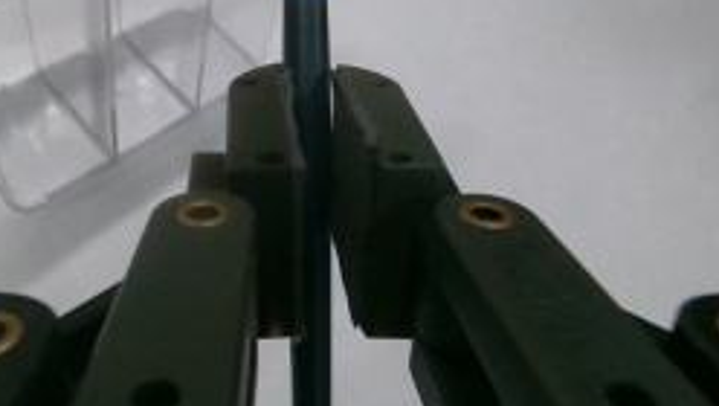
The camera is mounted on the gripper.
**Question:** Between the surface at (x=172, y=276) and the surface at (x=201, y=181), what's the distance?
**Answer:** 0.027 metres

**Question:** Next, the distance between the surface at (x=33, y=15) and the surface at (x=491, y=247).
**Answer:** 0.141 metres

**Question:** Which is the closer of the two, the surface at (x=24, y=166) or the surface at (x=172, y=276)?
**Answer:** the surface at (x=172, y=276)

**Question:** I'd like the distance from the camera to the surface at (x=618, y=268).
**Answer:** 0.284 metres

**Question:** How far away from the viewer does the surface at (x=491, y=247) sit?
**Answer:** 0.076 metres

